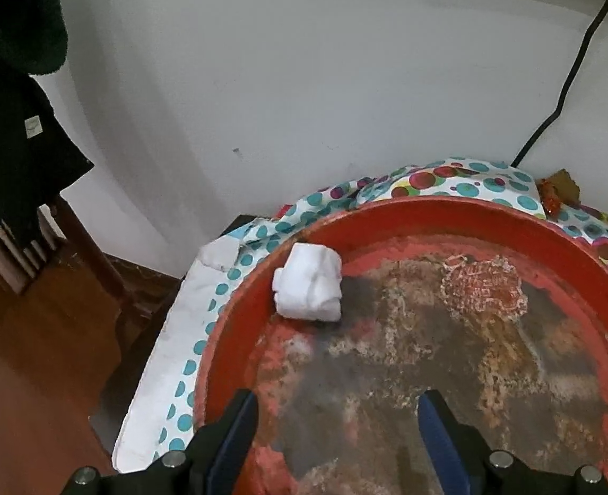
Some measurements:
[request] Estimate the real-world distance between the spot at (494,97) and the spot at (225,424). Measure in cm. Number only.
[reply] 40
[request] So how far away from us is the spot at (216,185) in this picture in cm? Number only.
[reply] 67
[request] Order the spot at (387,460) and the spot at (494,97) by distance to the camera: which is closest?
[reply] spot at (387,460)
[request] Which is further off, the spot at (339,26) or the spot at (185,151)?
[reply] spot at (185,151)
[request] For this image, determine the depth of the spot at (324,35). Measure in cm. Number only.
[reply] 36
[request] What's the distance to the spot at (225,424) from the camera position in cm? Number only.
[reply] 9
